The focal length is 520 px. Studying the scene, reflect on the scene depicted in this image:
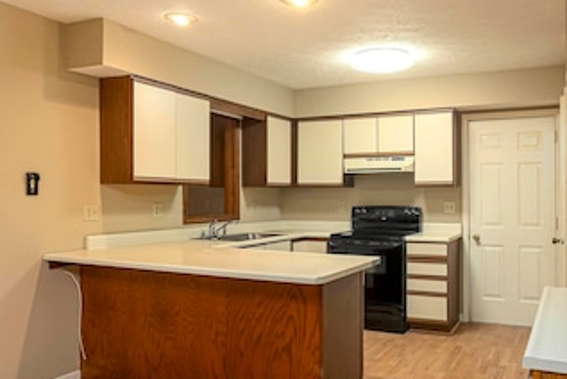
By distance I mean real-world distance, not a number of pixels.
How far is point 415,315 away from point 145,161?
260 centimetres

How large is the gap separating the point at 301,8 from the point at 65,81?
1605 millimetres

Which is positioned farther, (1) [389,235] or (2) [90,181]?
(1) [389,235]

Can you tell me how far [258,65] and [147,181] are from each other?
4.67 ft

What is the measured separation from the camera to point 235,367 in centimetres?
292

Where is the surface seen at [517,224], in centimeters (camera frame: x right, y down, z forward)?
(217, 32, 459)

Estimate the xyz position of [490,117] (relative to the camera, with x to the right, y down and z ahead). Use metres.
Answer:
(1.95, -0.67, 4.74)

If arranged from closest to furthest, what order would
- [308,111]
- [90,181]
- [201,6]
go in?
1. [201,6]
2. [90,181]
3. [308,111]

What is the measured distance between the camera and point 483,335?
433cm

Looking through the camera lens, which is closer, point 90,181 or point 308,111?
point 90,181

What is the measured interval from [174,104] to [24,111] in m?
0.99

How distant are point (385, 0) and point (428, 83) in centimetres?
193

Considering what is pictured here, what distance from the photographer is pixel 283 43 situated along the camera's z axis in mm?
3833

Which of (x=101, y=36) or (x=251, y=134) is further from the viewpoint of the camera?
(x=251, y=134)

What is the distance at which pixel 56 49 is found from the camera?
3.51m

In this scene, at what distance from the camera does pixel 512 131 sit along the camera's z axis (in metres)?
4.66

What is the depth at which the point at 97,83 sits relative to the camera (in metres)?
3.77

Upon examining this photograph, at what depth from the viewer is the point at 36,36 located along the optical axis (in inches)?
134

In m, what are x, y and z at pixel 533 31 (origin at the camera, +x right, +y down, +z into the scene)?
(1.66, -1.04, 3.33)

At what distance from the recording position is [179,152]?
4008 millimetres

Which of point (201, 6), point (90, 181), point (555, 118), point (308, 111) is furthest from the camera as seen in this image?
point (308, 111)

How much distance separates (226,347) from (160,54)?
209cm

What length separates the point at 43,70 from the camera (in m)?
3.44
